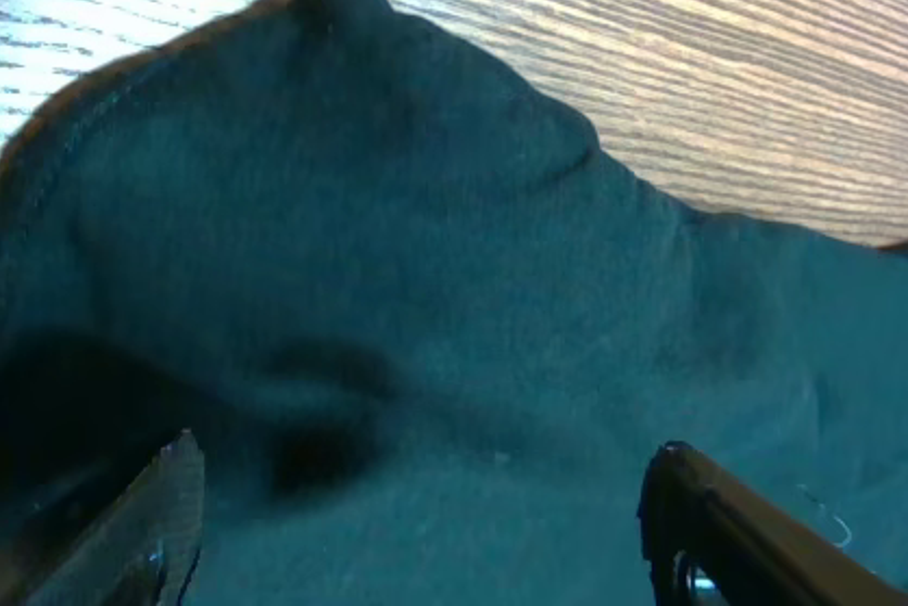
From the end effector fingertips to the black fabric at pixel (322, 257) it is 6.3 cm.
